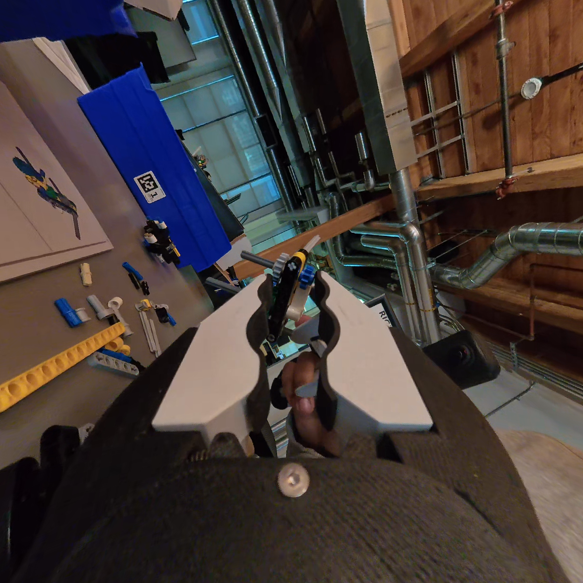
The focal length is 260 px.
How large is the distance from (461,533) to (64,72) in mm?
611

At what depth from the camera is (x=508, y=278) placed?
2.82 meters

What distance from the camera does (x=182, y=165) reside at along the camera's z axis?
42.9 cm

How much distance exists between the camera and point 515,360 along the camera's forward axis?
8.047 ft

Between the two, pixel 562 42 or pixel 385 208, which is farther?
pixel 385 208

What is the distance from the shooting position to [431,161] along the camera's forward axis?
3205 mm

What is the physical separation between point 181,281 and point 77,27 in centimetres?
33.0

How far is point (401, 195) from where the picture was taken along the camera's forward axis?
280.1cm

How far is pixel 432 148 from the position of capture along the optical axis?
2.83m

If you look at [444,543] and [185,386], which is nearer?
[444,543]

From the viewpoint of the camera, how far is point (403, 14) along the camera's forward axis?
9.025 ft

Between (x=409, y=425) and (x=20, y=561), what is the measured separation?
107mm

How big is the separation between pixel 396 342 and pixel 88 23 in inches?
10.04

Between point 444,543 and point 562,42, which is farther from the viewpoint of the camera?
point 562,42

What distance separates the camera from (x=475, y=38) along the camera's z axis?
2.28 metres

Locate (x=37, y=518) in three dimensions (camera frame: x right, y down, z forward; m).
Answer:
(-0.074, 0.067, 0.077)

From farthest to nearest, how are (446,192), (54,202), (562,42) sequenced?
(446,192) > (562,42) > (54,202)

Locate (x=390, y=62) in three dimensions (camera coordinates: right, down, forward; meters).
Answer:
(0.877, -1.997, 2.366)

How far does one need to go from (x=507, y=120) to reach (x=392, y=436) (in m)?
2.53

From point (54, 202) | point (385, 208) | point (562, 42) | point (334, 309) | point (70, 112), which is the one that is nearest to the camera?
point (334, 309)

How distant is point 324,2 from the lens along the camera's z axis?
131.53 inches

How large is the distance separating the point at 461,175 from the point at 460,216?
1.459ft

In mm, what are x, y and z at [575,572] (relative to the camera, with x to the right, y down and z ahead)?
(194, 191, 169)
